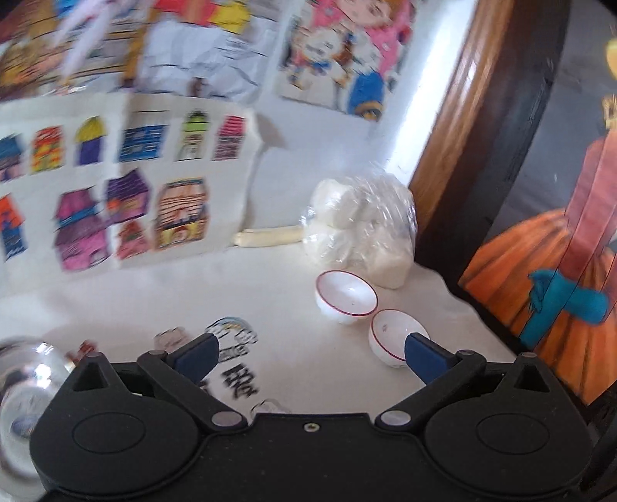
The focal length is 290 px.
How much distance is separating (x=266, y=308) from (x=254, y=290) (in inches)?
1.38

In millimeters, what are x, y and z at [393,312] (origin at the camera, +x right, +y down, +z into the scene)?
(112, 64, 385)

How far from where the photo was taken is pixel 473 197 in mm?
671

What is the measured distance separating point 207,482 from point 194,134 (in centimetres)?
35.5

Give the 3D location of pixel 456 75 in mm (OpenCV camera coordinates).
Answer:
(288, -381, 428)

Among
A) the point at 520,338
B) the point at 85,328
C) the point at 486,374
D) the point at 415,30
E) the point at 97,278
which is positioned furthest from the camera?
the point at 520,338

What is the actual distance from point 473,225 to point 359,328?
51.9 cm

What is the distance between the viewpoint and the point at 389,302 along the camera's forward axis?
0.45m

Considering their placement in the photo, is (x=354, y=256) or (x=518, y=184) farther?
(x=518, y=184)

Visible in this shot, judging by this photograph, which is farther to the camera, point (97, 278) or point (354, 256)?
point (354, 256)

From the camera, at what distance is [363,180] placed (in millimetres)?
427

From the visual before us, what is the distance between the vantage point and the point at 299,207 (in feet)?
1.67

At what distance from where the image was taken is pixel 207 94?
0.920ft

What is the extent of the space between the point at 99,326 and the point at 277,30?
414 mm

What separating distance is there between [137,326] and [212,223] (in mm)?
187

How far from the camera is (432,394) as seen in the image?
0.07m

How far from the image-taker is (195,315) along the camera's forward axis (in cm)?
32.2

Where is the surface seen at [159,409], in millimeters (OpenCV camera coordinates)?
(-36, 34, 56)

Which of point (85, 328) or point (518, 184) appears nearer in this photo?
point (85, 328)

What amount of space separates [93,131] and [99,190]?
0.07 metres

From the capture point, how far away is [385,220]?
0.43 metres

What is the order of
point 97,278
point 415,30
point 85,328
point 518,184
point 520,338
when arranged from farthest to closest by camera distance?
point 520,338 > point 518,184 > point 415,30 > point 97,278 > point 85,328

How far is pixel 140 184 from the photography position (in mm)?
295
